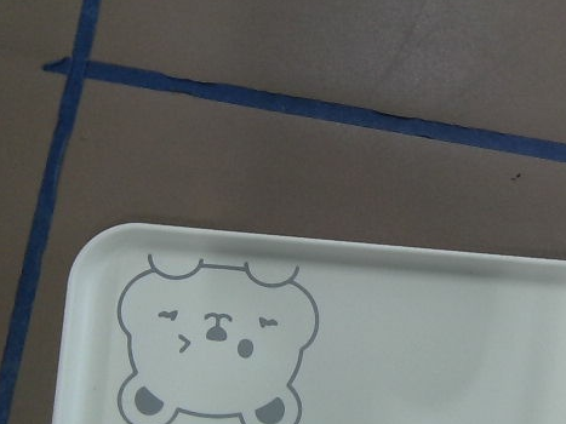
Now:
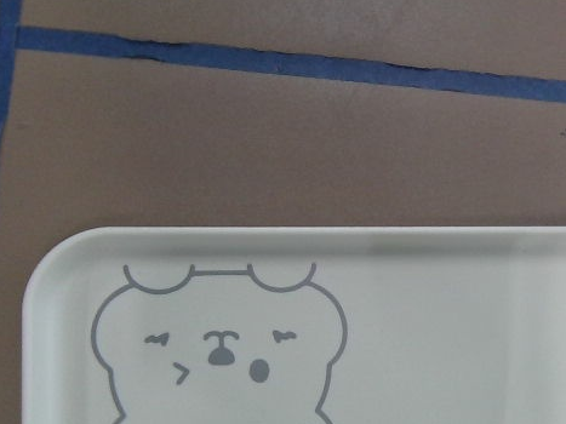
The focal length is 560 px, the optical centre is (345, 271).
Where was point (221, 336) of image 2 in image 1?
[218, 317]
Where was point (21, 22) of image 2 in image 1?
[90, 57]
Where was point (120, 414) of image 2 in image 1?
[133, 371]
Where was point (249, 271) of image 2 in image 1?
[245, 268]
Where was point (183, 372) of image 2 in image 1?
[185, 343]
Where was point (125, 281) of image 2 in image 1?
[148, 266]
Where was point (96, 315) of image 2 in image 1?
[123, 291]
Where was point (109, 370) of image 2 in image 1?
[129, 335]
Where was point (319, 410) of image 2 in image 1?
[290, 385]
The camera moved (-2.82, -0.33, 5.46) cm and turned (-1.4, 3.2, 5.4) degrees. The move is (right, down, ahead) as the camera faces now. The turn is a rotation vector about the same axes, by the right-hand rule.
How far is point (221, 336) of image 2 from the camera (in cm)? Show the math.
Same point in image 1: (218, 317)
Lens distortion: small
Corrected for the turn = (218, 317) rotated by (1.4, -3.2, -5.4) degrees = (189, 317)
Parallax in x = 189 - 221 = -32 px
Pixels from centre = 189 - 345 = -156 px
Depth = (focal length * move right - pixels from centre * move ahead) / parallax = (560 * (-2.82) - (-156) * 5.46) / (-32) = (-1579.2 - (-851.76)) / (-32) = -727.44 / (-32) = 22.7 cm
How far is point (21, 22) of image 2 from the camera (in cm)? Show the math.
Same point in image 1: (90, 57)
Lens distortion: small
Corrected for the turn = (90, 57) rotated by (1.4, -3.2, -5.4) degrees = (28, 62)
Parallax in y = 62 - 22 = 40 px
Pixels from centre = 62 - 271 = -209 px
Depth = (focal length * move down - pixels from centre * move ahead) / parallax = (560 * (-0.33) - (-209) * 5.46) / 40 = (-184.8 - (-1141.14)) / 40 = 956.34 / 40 = 23.9 cm
